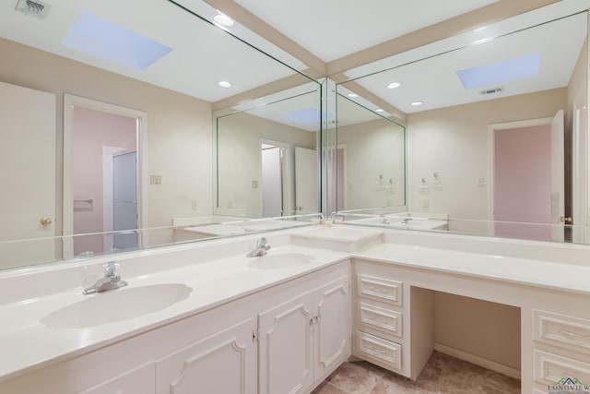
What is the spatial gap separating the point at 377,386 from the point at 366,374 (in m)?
0.11

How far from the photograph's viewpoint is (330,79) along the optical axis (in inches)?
100

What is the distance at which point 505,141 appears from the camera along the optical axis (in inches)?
67.7

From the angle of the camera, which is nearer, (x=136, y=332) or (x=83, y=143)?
(x=136, y=332)

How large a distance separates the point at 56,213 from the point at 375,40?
230 centimetres

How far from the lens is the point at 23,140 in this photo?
3.35 ft

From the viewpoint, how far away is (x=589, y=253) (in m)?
1.42

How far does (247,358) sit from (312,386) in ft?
1.81

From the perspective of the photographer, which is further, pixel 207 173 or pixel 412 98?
pixel 412 98

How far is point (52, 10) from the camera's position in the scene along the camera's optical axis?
3.54 feet

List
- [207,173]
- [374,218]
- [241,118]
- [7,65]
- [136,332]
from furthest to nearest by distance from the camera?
[374,218]
[241,118]
[207,173]
[7,65]
[136,332]

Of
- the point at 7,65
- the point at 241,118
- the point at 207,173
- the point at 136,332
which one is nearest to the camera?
the point at 136,332

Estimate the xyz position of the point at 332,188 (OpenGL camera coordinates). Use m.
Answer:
(0.35, 0.08, -2.60)

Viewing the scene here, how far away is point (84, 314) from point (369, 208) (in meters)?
2.04

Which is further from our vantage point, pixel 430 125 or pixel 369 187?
pixel 369 187

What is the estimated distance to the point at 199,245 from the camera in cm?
153

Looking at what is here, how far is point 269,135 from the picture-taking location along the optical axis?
2264 millimetres

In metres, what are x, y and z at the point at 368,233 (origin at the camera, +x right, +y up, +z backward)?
(0.55, -0.28, -2.07)

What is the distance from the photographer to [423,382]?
166cm

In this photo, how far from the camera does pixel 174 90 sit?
1504 millimetres

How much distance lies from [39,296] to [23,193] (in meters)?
0.39

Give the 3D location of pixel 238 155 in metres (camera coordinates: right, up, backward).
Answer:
(-0.41, 0.30, -1.98)

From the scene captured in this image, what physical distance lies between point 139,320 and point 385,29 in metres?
2.29
